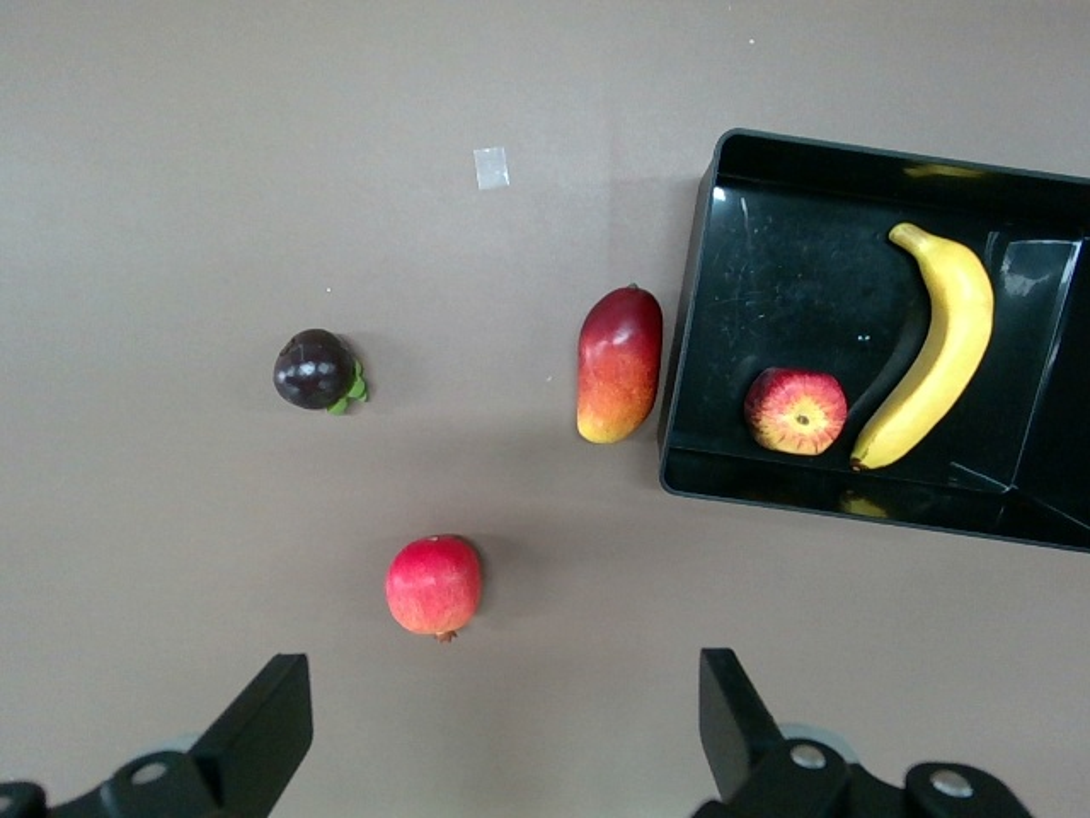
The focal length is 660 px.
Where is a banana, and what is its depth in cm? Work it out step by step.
Pixel: (940, 374)
Edges: (911, 448), (947, 240)
Apparent size = √((947 - 911)² + (448 - 240)²) = 211 px
Actual size ≈ 16.1 cm
Depth = focal length × actual size / apparent size = 660 × 16.1 / 211 = 50.4 cm
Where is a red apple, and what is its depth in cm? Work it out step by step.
Pixel: (796, 408)
Edges: (744, 404), (845, 418)
Apparent size = √((845 - 744)² + (418 - 404)²) = 102 px
Actual size ≈ 7.4 cm
Depth = focal length × actual size / apparent size = 660 × 7.4 / 102 = 47.9 cm
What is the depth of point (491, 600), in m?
0.587
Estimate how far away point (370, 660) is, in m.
0.602
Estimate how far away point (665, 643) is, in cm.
59.0
